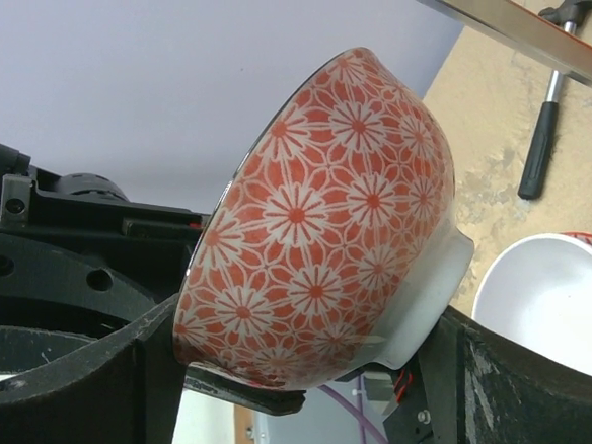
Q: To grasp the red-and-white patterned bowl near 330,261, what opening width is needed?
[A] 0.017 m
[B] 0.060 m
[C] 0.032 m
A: B
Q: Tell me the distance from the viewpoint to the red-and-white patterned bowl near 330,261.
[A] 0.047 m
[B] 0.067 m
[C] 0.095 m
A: C
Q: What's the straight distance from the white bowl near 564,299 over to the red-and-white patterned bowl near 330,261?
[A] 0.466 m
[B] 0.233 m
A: B
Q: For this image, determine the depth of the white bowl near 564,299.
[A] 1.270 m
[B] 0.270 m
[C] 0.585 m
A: B
